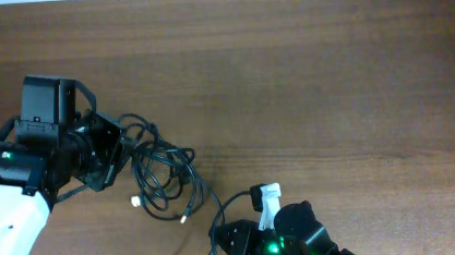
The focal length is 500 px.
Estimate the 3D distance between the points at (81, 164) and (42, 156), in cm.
12.4
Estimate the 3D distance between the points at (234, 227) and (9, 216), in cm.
40.9
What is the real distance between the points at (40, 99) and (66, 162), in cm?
7.6
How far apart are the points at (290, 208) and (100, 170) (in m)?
0.266
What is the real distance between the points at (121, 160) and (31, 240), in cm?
21.6
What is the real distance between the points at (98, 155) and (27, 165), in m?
0.151
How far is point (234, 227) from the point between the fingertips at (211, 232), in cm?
5.7
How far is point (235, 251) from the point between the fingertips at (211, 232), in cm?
9.5
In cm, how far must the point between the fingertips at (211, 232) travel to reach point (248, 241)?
10.9
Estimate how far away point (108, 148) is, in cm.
66.9
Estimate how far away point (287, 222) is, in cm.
67.3
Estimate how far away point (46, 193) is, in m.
0.518
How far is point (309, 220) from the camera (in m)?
0.662
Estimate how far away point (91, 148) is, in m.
0.637
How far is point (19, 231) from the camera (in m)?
0.476
